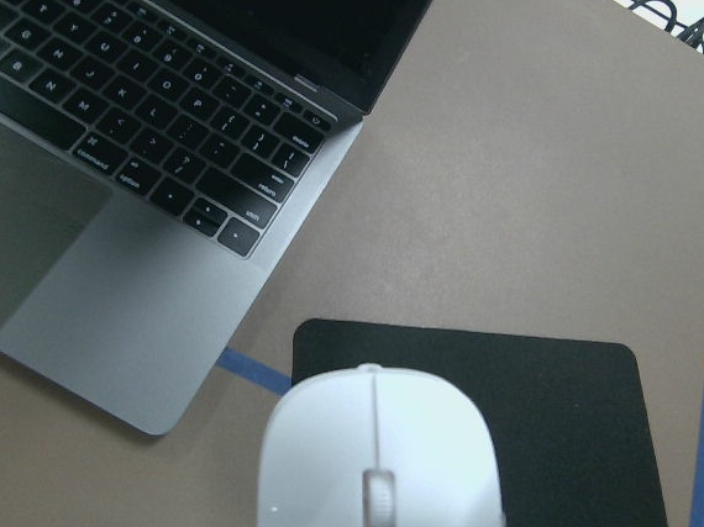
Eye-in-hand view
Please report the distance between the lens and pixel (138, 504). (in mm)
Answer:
238
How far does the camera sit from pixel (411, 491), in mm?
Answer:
115
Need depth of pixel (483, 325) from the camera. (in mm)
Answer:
323
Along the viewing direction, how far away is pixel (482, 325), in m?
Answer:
0.323
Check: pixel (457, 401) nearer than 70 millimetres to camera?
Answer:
No
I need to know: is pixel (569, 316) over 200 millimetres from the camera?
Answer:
Yes
